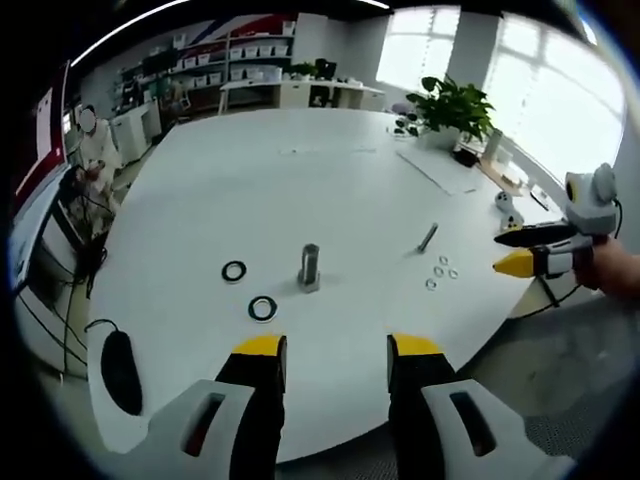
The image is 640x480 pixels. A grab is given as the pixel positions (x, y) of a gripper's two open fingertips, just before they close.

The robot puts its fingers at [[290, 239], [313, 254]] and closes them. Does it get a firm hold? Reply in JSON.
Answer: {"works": false, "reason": "finger_hits_object"}

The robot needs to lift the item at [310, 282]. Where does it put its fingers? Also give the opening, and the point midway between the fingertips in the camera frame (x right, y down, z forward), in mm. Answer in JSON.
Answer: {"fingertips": [[293, 265], [326, 268]], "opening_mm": 39, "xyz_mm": [-28, 28, 245]}

